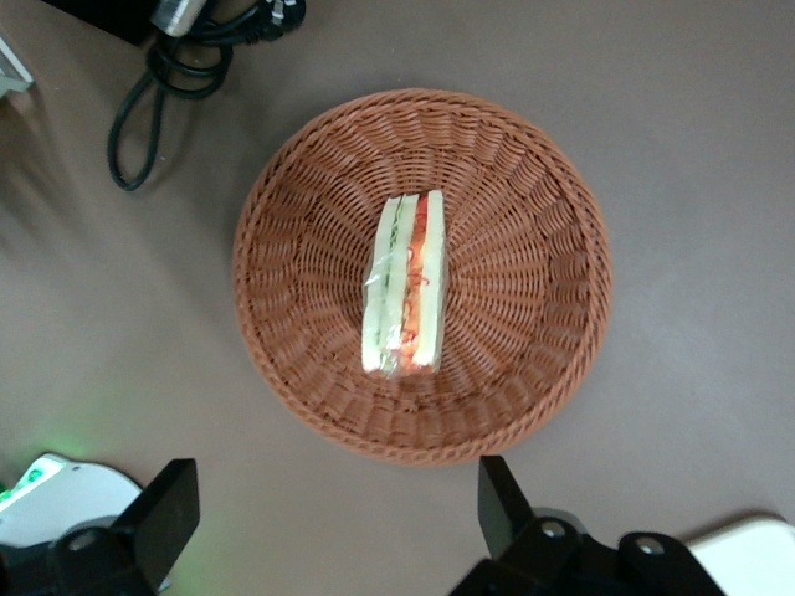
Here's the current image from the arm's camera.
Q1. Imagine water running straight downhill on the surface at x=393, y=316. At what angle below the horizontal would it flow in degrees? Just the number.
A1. 45

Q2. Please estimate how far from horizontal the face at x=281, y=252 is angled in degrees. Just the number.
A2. 58

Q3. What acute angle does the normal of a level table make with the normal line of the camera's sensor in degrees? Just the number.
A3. 14

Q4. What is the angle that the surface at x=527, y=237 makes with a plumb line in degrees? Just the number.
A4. 83

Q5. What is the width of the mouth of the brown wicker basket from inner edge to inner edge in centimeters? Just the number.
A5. 27.5

